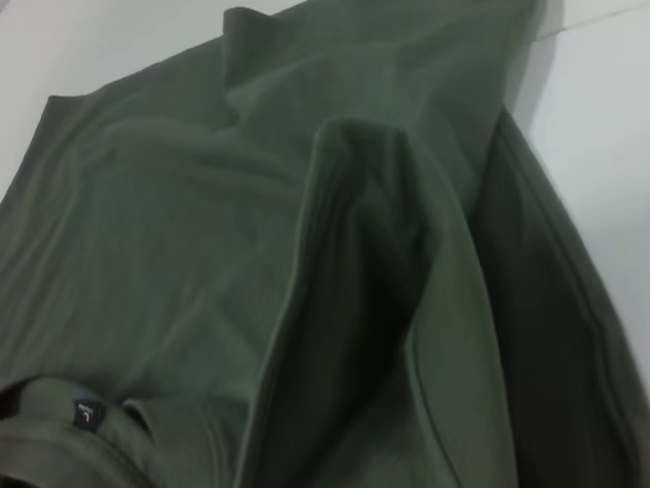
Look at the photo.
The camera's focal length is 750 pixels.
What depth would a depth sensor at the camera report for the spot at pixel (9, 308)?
507 mm
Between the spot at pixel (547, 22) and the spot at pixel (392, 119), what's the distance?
99 mm
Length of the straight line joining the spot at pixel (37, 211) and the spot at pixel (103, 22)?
292 mm
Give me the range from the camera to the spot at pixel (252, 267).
385 mm
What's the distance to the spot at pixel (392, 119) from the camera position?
350 mm
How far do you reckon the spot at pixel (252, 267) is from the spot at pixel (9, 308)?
215 mm
